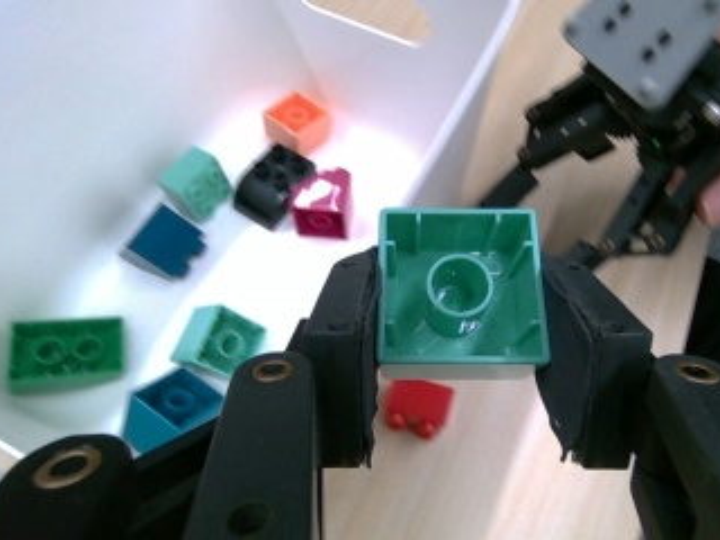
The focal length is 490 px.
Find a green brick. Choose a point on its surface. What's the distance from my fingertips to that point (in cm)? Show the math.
Where the fingertips would meet: at (457, 302), depth ~ 11.4 cm
Green brick: at (196, 185), depth ~ 28.1 cm
Ahead = object depth - fingertip depth = 28.1 - 11.4 = 16.7 cm
Right of the fingertips ~ -13.6 cm
Down from the fingertips ~ -5.6 cm
Straight-line distance = sqrt(ahead**2 + right**2 + down**2) = sqrt(16.7**2 + (-13.6)**2 + (-5.6)**2) = 22.3 cm
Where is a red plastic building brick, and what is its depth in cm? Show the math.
Pixel: (417, 403)
Opposite edges: (386, 398), (446, 415)
Size in pixels = sqrt((446 - 386)**2 + (415 - 398)**2) = 62 px
Real size ~ 3.0 cm
Depth = focal length * real size / size in pixels = 490 * 3.0 / 62 = 23.7 cm
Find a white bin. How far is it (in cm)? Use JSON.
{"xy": [93, 84], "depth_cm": 23.6}
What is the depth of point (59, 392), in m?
0.247
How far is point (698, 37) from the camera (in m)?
0.174
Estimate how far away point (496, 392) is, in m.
0.273
